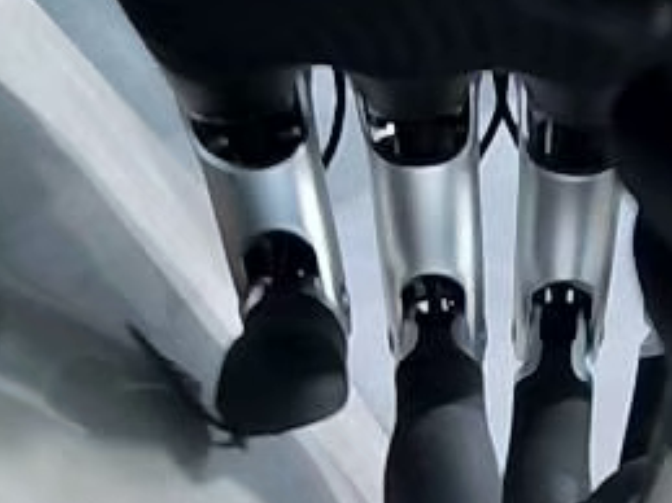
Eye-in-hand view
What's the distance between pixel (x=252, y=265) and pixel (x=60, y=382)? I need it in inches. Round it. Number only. 2
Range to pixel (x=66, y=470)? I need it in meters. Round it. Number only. 0.09
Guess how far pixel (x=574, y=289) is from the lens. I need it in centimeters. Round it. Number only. 14
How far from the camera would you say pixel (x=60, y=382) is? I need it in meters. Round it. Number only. 0.10
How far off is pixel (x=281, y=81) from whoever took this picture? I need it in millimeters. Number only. 122
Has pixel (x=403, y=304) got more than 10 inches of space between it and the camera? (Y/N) N
